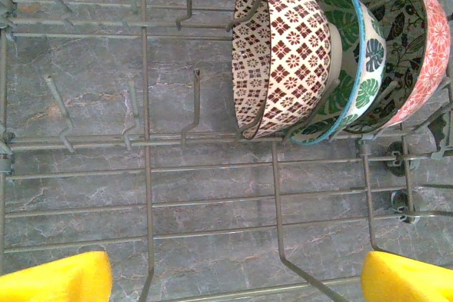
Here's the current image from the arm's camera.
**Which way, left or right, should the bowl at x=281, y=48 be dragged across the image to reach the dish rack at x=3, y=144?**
left

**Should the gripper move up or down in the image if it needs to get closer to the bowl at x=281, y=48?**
up

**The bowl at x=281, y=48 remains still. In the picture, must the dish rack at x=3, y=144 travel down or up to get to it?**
up

